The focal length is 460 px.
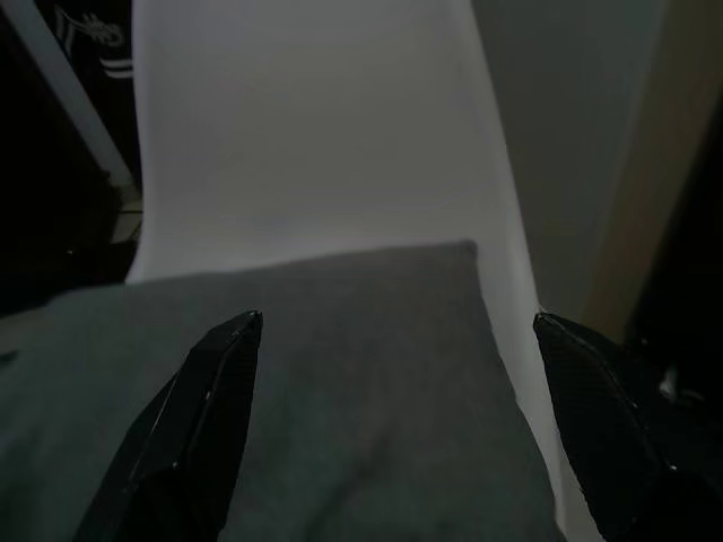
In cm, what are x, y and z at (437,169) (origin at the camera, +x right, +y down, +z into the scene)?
(7.2, -9.2, 44.4)

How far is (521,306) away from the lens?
16.71 inches

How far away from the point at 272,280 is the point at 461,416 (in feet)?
0.572

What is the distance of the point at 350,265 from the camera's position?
1.252ft

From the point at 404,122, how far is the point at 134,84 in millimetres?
282

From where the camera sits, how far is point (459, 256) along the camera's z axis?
0.405m

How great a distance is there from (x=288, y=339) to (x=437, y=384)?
0.103 m

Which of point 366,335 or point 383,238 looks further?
point 383,238

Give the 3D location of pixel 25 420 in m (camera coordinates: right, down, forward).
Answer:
(-0.217, 0.100, 0.293)

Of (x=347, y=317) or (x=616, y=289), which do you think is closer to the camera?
(x=347, y=317)

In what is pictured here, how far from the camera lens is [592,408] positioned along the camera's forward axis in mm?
84

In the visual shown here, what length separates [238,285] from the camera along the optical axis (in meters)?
0.360

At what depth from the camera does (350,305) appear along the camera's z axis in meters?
0.339

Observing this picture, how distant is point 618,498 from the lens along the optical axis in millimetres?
75

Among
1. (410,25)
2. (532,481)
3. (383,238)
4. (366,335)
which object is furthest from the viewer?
(383,238)

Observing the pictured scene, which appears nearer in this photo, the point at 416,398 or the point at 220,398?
the point at 220,398

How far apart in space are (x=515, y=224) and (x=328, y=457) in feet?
0.910

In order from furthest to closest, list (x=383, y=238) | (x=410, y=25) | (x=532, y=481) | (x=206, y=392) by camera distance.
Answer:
1. (x=383, y=238)
2. (x=410, y=25)
3. (x=532, y=481)
4. (x=206, y=392)

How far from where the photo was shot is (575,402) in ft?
0.300

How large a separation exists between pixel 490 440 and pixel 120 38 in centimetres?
74.8

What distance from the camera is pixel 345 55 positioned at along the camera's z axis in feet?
1.423

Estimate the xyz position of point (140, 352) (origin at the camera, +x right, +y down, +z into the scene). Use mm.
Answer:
(-151, 60, 310)

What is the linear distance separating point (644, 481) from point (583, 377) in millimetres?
23
